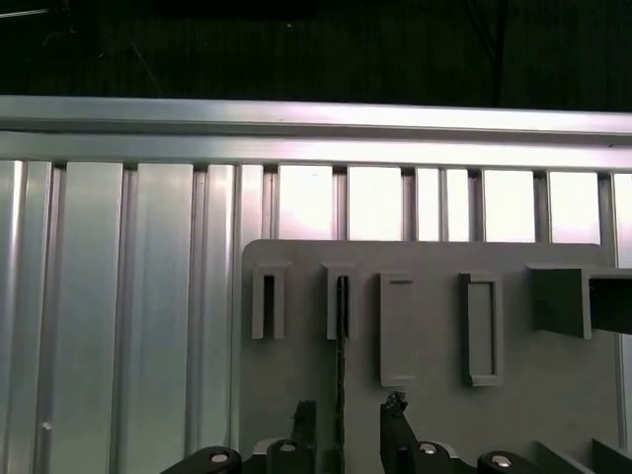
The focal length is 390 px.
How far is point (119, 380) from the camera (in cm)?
21.0
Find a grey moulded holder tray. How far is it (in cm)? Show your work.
Position in the image: (448, 318)
Endpoints: (241, 355), (618, 360)
Span in the image = sqrt((618 - 241)^2 + (360 - 355)^2) = 377 px
Real span ≈ 21.2 cm
Depth = focal length * real span / span in the image = 390 * 21.2 / 377 = 21.9 cm
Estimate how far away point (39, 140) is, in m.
0.217
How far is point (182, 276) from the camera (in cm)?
21.6
